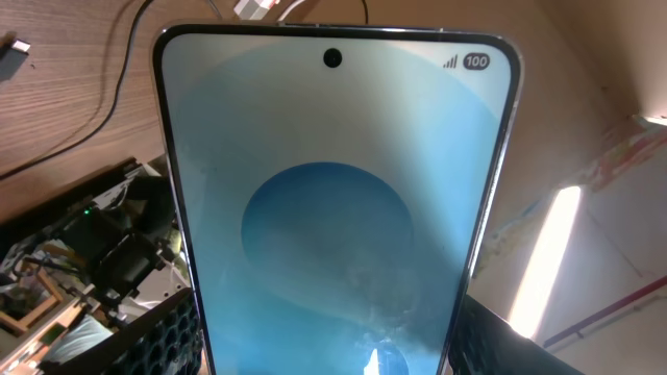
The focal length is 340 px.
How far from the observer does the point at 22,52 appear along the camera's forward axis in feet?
0.727

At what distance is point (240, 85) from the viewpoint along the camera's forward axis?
0.221 feet

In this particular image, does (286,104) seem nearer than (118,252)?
Yes

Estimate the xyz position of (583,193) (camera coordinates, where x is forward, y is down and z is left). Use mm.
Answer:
(2617, 35, -1949)

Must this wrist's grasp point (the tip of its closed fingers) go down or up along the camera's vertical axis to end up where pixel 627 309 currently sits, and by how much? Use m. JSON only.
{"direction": "down", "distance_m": 0.781}

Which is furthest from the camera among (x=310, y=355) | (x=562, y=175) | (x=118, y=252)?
(x=562, y=175)

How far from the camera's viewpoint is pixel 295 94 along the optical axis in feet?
0.223

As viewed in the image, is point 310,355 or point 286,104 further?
point 310,355

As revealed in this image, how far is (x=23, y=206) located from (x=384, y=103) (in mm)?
499

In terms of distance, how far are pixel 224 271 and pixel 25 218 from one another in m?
0.481

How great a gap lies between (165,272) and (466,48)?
509 mm

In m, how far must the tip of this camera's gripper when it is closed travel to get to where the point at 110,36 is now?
0.310

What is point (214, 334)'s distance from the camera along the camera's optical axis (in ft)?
0.307

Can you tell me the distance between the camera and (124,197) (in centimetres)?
57.0

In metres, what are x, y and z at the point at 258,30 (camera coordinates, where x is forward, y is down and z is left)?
(0.064, -0.030, 0.014)

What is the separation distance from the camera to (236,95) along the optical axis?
68 millimetres

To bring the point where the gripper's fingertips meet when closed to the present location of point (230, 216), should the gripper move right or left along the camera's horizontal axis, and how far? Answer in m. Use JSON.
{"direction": "left", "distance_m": 0.023}

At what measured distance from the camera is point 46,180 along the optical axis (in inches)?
15.27

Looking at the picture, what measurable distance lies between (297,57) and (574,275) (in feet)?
10.005

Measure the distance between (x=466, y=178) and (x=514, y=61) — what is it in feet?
0.081

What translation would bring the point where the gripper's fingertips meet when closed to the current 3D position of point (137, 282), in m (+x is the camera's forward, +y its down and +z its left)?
(0.364, 0.095, 0.269)

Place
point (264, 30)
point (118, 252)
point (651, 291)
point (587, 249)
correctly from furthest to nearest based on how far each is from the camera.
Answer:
point (587, 249) > point (651, 291) > point (118, 252) > point (264, 30)

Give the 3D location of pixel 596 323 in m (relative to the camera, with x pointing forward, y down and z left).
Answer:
(2.301, 0.929, -1.810)

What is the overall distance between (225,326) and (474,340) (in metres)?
0.065

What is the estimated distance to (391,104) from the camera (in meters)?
0.068

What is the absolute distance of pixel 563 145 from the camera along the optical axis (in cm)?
87.8
